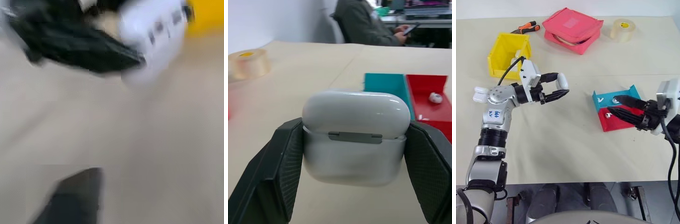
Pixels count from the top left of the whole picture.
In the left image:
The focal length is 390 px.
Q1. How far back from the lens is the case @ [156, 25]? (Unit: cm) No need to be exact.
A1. About 23 cm

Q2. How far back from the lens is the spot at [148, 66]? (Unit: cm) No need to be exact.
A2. About 24 cm

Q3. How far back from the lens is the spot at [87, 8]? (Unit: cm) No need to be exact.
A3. About 28 cm

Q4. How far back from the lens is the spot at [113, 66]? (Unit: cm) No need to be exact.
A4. About 23 cm

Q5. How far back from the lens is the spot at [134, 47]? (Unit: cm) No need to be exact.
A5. About 23 cm

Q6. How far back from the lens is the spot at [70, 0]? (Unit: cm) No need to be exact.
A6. About 27 cm

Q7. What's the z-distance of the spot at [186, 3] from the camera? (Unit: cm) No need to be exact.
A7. About 25 cm

